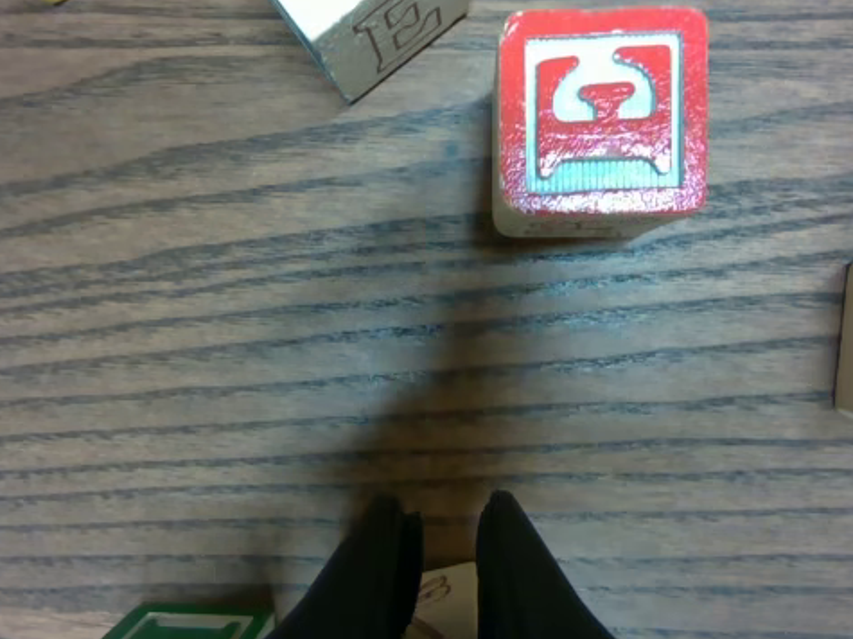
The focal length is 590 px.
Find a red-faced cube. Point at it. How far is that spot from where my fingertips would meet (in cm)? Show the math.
Where the fingertips would meet: pixel (421, 524), depth ≈ 9.5 cm
Red-faced cube: pixel (602, 69), depth ≈ 8.4 cm
Ahead = object depth − fingertip depth = 8.4 − 9.5 = -1.1 cm
Right of the fingertips ≈ 2.6 cm
Down from the fingertips ≈ -7.0 cm
Straight-line distance = √(ahead² + right² + down²) = √((-1.1)² + 2.6² + (-7.0)²) = 7.5 cm
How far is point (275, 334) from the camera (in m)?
0.12
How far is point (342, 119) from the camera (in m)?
0.12
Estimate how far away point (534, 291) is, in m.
0.12
